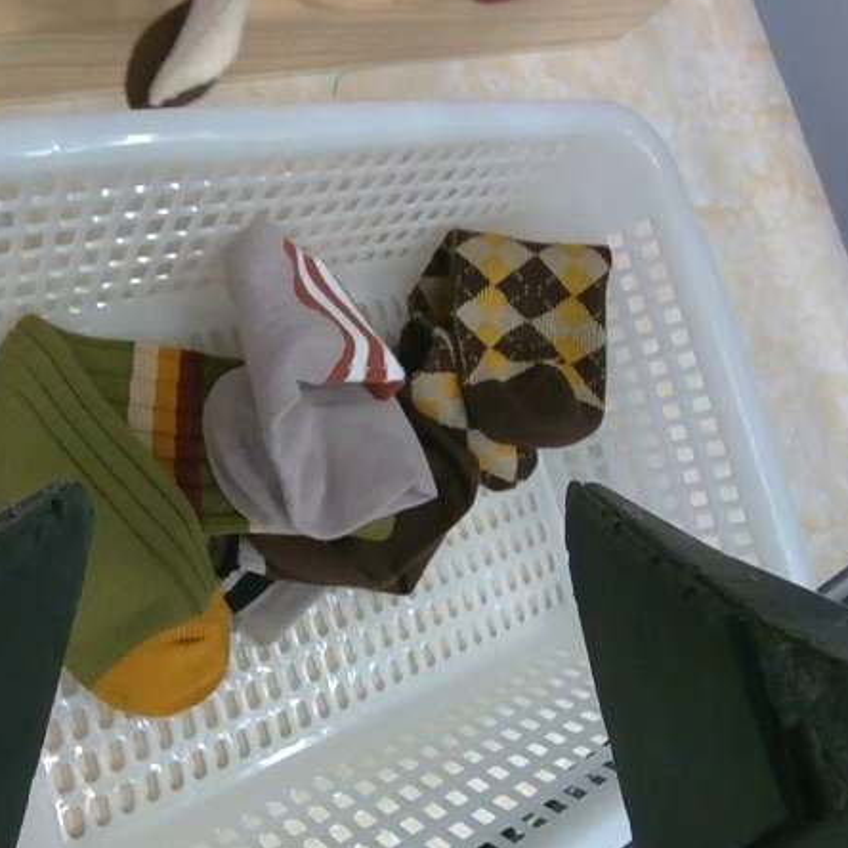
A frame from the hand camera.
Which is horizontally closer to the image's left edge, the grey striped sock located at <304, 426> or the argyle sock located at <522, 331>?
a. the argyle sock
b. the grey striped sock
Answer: b
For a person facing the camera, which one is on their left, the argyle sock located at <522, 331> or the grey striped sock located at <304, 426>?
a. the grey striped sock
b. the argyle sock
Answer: b
